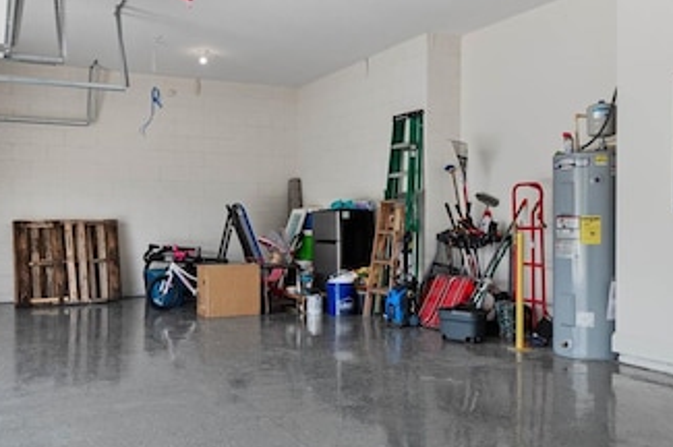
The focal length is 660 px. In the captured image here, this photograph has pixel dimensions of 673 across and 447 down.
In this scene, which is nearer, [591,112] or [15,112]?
[591,112]

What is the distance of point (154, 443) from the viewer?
3009mm

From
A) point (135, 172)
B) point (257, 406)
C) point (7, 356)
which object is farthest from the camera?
point (135, 172)

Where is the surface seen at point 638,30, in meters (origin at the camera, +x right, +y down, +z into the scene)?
(2.13, -1.37, 4.97)

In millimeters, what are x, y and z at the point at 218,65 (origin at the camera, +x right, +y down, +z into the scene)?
(-1549, -2046, 8423)

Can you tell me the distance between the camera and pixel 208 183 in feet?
30.6

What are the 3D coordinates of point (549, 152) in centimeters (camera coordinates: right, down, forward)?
(194, -65, 631)

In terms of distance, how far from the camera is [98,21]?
646cm

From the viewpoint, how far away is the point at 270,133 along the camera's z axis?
9.82 metres

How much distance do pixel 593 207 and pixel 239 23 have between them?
12.4 ft

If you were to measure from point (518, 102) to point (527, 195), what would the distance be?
0.93 metres

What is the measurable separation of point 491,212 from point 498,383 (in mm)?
2828

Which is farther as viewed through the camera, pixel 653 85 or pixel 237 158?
pixel 237 158

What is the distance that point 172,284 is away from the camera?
7634 millimetres

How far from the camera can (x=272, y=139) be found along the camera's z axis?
32.3 feet

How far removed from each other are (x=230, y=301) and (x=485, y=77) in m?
3.61

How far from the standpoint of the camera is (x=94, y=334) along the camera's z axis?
234 inches

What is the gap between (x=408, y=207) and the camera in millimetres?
7380

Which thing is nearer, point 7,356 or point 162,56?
point 7,356

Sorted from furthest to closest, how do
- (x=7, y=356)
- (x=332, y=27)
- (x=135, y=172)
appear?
1. (x=135, y=172)
2. (x=332, y=27)
3. (x=7, y=356)

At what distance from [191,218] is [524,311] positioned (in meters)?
4.84

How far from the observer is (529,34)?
6.54m

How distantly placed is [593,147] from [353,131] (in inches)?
147
